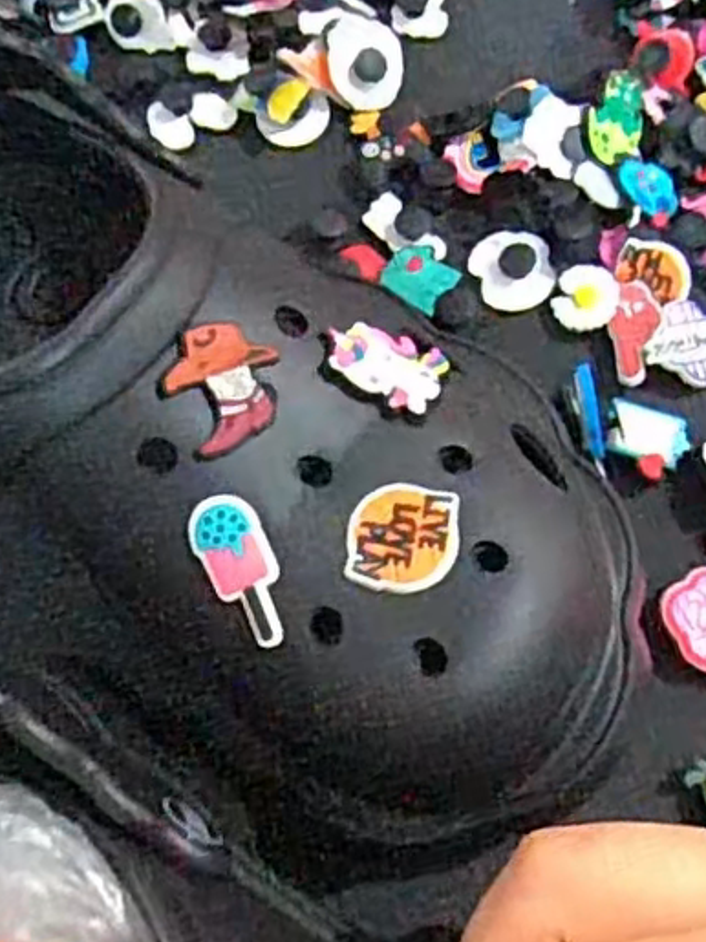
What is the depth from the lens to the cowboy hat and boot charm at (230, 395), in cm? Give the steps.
Opposite edges: (217, 322), (217, 457)
Physical size across the line of sight ≈ 2.9 cm
Size in the image = 457 - 322 = 135 px
Focal length ≈ 1050 px
Distance from the camera = focal length · physical size / size in the image = 1050 · 2.9 / 135 = 22.6 cm
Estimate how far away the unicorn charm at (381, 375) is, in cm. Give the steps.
Opposite edges: (328, 333), (446, 375)
Physical size across the line of sight ≈ 2.9 cm
Size in the image = √((446 - 328)² + (375 - 333)²) = 125 px
Distance from the camera = focal length · physical size / size in the image = 1050 · 2.9 / 125 = 24.4 cm
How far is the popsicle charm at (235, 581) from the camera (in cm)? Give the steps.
Opposite edges: (208, 497), (273, 648)
Physical size across the line of sight ≈ 3.4 cm
Size in the image = √((273 - 208)² + (648 - 497)²) = 164 px
Distance from the camera = focal length · physical size / size in the image = 1050 · 3.4 / 164 = 21.8 cm
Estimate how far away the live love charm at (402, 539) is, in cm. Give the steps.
Opposite edges: (345, 538), (460, 538)
Physical size across the line of sight ≈ 2.4 cm
Size in the image = 460 - 345 = 115 px
Distance from the camera = focal length · physical size / size in the image = 1050 · 2.4 / 115 = 21.9 cm
